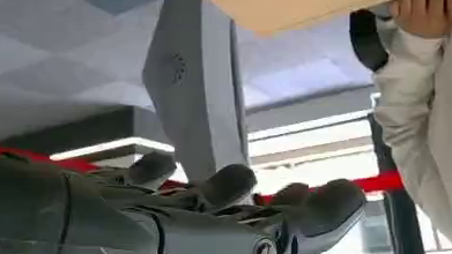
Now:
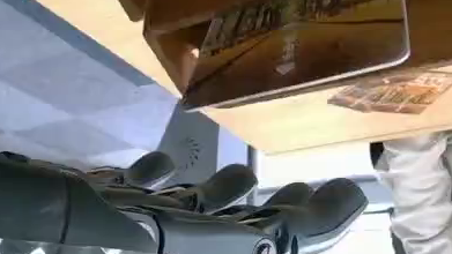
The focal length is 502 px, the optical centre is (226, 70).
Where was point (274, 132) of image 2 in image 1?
[262, 9]
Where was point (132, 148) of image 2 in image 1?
[116, 81]
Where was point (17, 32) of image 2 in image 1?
out of view
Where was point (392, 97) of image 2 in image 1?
out of view
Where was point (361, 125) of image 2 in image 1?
out of view
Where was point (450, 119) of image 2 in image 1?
out of view
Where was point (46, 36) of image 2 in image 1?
out of view
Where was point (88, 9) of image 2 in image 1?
out of view
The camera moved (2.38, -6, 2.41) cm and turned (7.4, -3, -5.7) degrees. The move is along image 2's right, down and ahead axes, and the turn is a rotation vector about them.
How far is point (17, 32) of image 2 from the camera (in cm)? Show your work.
Match in image 1: out of view, so can't triangulate
Depth by eye ≈ 178.0 cm
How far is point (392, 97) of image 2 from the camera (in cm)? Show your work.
Match in image 1: out of view, so can't triangulate
Depth by eye ≈ 47.6 cm
